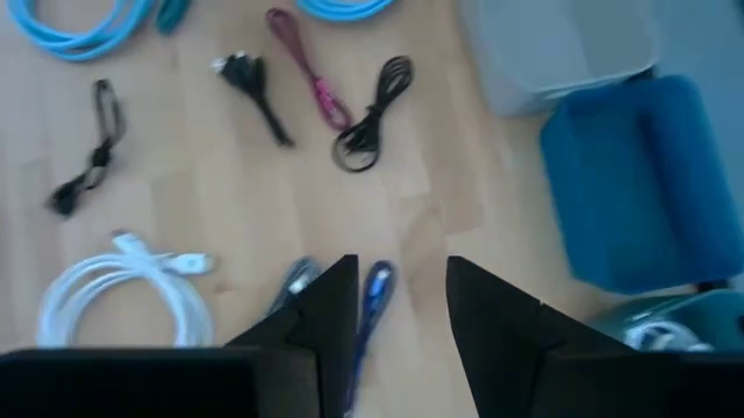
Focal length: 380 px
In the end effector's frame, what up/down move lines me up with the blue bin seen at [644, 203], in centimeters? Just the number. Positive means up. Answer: -7.8
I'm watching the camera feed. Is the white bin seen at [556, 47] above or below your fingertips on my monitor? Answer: above
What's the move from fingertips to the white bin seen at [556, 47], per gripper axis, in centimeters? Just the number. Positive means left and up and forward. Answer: (-19.5, 7.6, 35.6)
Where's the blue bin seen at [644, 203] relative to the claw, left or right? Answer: right
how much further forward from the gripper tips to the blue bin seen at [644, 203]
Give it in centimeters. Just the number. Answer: 27.1
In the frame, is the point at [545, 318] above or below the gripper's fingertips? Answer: below
